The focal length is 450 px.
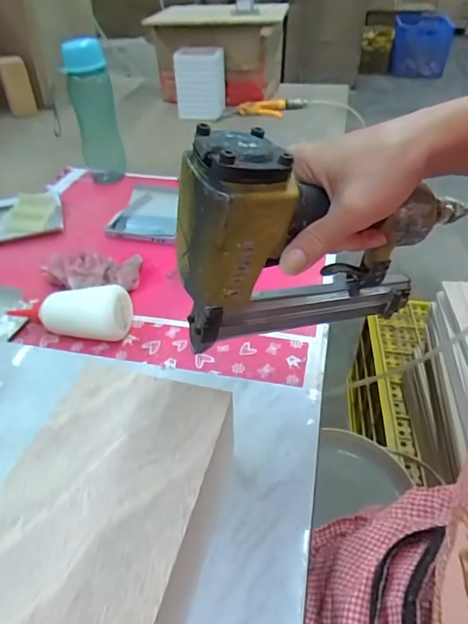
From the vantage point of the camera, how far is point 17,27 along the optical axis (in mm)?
1184

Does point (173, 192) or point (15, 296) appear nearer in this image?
point (15, 296)

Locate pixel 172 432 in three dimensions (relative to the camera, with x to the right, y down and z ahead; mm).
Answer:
(-44, 85, 317)

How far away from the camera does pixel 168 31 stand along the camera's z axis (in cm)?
117.1

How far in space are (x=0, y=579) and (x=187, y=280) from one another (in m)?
0.199

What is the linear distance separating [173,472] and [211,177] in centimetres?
18.7

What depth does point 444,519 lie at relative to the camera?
33.9 cm

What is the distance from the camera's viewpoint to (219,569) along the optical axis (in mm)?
331

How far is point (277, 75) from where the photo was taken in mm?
1315

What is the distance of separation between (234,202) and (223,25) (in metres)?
1.095

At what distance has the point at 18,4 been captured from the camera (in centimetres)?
113.2

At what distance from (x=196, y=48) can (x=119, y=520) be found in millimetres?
1149

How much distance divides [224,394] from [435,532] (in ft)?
0.600

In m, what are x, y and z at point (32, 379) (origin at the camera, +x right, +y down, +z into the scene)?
(-0.211, 0.071, 0.467)

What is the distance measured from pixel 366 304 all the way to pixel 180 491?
229mm

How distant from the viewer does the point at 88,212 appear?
0.805m

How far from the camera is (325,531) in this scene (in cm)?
42.2

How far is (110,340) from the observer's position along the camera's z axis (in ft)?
1.737

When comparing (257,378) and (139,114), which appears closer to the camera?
(257,378)

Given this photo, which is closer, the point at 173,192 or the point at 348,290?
the point at 348,290

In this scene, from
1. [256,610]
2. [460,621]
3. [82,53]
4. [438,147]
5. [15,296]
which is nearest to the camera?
[460,621]

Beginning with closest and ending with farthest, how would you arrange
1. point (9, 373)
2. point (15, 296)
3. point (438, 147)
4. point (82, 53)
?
point (438, 147)
point (9, 373)
point (15, 296)
point (82, 53)

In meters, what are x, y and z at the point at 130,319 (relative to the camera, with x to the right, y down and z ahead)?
(-0.125, 0.009, 0.538)
